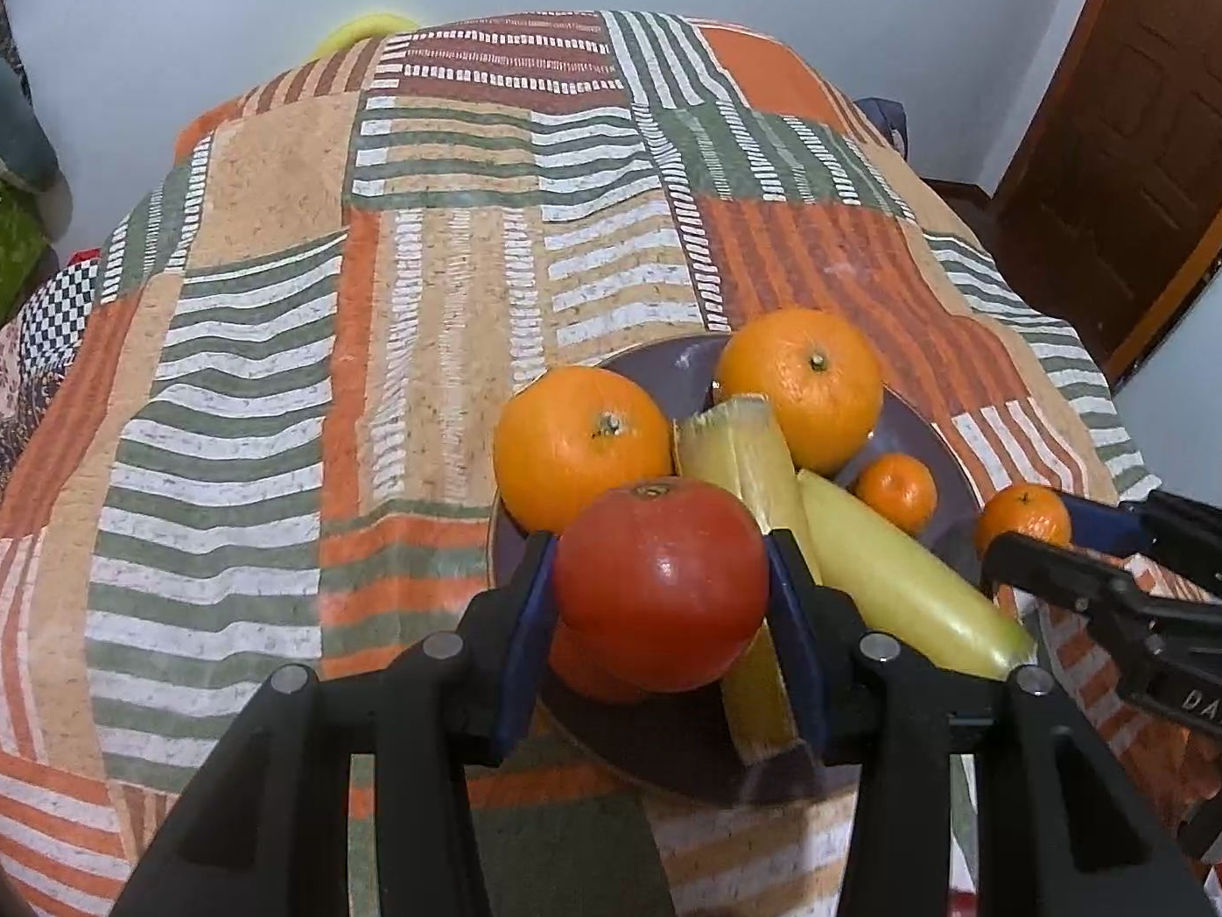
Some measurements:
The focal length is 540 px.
[request] For a two-finger grasp, how wide is the red tomato at 660,567? Tell me briefly.
[reply] Looks like 4 cm.
